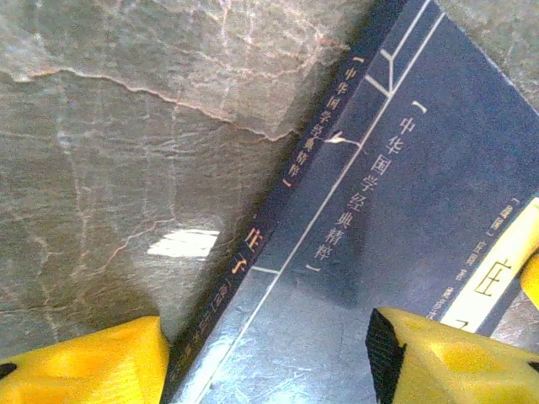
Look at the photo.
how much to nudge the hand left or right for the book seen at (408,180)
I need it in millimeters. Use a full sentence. The left/right gap between the gripper fingers and the book seen at (408,180) measures 37 mm right.
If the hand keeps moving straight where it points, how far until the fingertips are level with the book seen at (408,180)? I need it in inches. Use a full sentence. The axial distance from the jaws to the book seen at (408,180) is 0.5 in.
